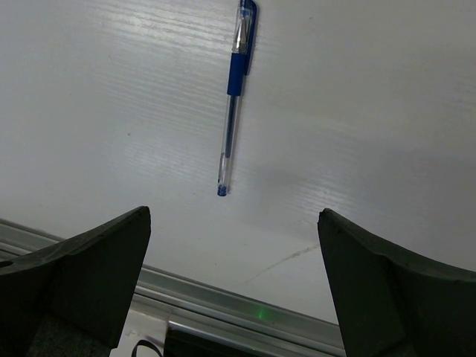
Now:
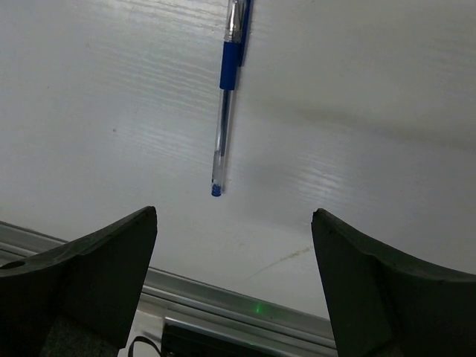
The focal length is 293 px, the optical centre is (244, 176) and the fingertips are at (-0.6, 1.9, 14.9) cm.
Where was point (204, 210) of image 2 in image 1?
[209, 211]
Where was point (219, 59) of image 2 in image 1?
[227, 69]
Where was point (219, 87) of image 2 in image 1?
[226, 93]
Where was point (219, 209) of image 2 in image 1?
[224, 209]
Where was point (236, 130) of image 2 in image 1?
[241, 134]
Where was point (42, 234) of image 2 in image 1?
[47, 234]
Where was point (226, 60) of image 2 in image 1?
[233, 69]
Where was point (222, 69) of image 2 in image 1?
[230, 77]
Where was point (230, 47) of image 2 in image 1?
[237, 58]
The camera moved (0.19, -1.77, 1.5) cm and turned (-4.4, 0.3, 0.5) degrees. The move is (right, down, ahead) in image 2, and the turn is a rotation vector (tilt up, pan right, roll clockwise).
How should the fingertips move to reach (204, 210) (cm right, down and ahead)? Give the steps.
Same point in image 1: (209, 211)
Lens distortion: small
Without the rotation = (209, 211) rotated by (4.4, -0.3, -0.5) degrees = (208, 189)
Shift in y = 189 - 210 = -21 px
Pixels from centre = 189 - 176 = 13 px
Depth = (focal length · move down - pixels from centre · move ahead) / shift = (293 · (-1.77) - 13 · 1.5) / (-21) = (-518.61 - 19.5) / (-21) = -538.11 / (-21) = 25.6 cm
Right of the camera = (x - centre x) · depth / focal length = (204 - 244) · 25.6 / 293 = -3.5 cm
Down from the camera = (y - centre y) · depth / focal length = (210 - 176) · 25.6 / 293 = 3.0 cm
Offset = (right, down, depth) - fingertips = (-3.5, 3.0, 25.6) - (-0.6, 1.9, 14.9) = (-2.9, 1.1, 10.7) cm
If I closed now, would that point be between the fingertips? no
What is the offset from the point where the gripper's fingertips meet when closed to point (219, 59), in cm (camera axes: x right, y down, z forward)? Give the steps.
Same point in image 1: (227, 69)
Lens distortion: small
Without the rotation = (227, 69) rotated by (4.4, -0.3, -0.5) degrees = (224, 43)
Shift in y = 43 - 59 = -16 px
Pixels from centre = 43 - 176 = -133 px
Depth = (focal length · move down - pixels from centre · move ahead) / shift = (293 · (-1.77) - (-133) · 1.5) / (-16) = (-518.61 - (-199.5)) / (-16) = -319.11 / (-16) = 19.9 cm
Right of the camera = (x - centre x) · depth / focal length = (219 - 244) · 19.9 / 293 = -1.7 cm
Down from the camera = (y - centre y) · depth / focal length = (59 - 176) · 19.9 / 293 = -7.9 cm
Offset = (right, down, depth) - fingertips = (-1.7, -7.9, 19.9) - (-0.6, 1.9, 14.9) = (-1.1, -9.8, 5.0) cm
If I closed now, would that point be between the fingertips? no
